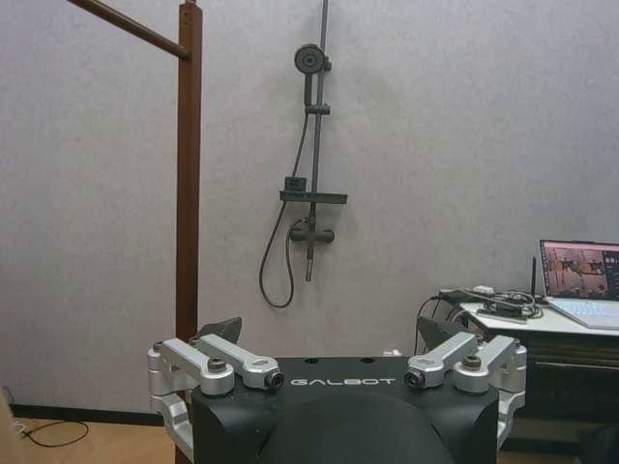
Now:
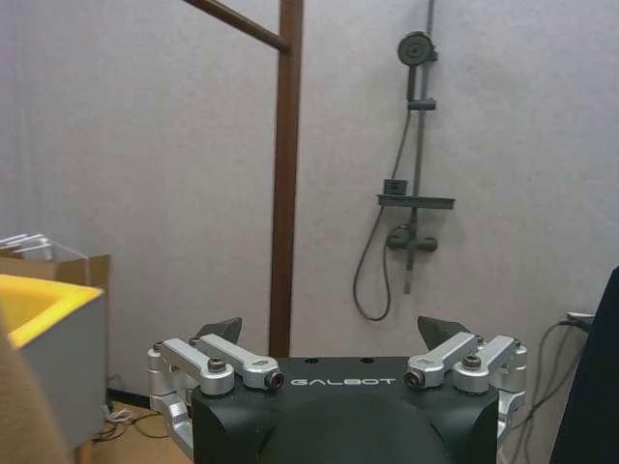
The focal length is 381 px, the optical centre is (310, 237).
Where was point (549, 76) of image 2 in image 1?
[422, 91]
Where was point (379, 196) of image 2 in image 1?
[281, 192]
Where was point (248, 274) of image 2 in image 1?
[154, 270]
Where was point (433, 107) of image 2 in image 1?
[328, 112]
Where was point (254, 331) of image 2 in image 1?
[162, 326]
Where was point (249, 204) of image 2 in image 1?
[153, 200]
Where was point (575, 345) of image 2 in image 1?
[443, 314]
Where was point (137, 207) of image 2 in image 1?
[26, 203]
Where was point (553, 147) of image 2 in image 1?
[426, 151]
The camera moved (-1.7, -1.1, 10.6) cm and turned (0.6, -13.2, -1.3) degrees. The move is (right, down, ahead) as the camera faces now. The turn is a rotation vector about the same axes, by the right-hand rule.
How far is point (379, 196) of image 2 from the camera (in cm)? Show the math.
In image 1: (281, 192)
Lens distortion: small
With the camera's turn undone = (281, 192) rotated by (-0.6, 13.2, 1.3) degrees = (370, 196)
Shift in x = 370 − 379 = -9 px, too small to triangulate
Depth ≈ 139.3 cm
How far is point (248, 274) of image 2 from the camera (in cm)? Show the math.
In image 1: (154, 270)
Lens distortion: small
With the camera's turn undone = (154, 270) rotated by (-0.6, 13.2, 1.3) degrees = (248, 269)
Shift in y = 269 − 274 = -5 px, too small to triangulate
Depth ≈ 169.0 cm
